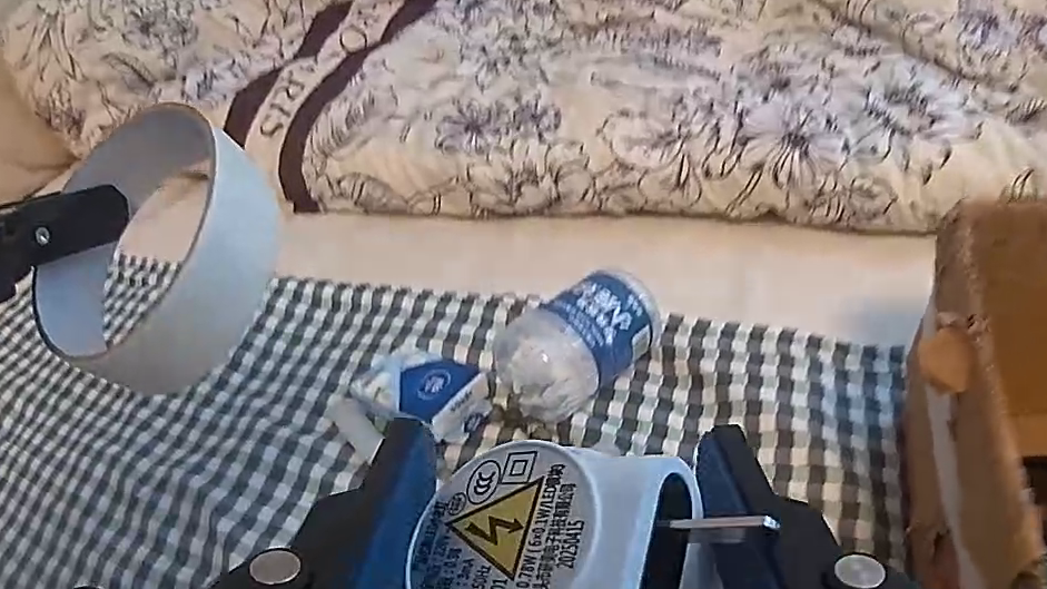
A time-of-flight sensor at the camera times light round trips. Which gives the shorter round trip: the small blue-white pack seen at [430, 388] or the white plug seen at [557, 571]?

the white plug

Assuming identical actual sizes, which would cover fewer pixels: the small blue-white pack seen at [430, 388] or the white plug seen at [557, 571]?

the small blue-white pack

